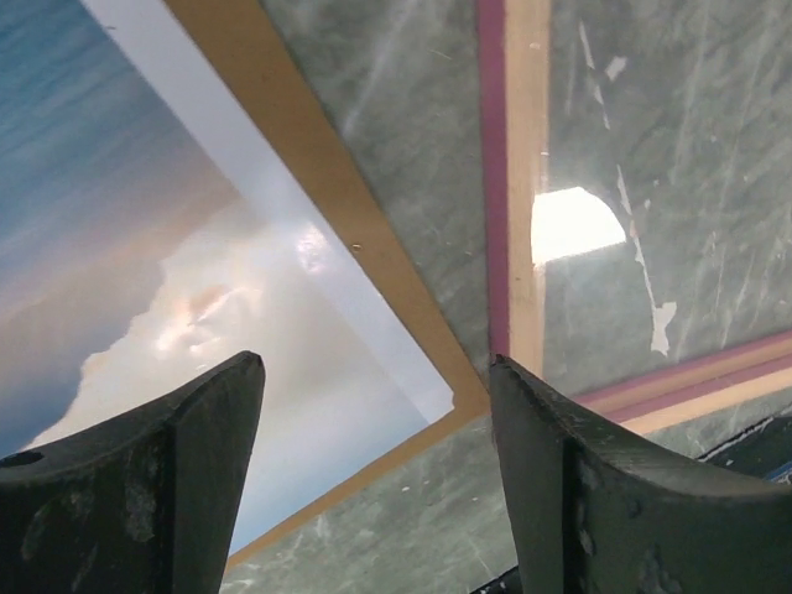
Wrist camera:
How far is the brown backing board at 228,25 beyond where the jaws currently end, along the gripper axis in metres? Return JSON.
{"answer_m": 0.073}
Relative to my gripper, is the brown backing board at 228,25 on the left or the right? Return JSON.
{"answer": "left"}
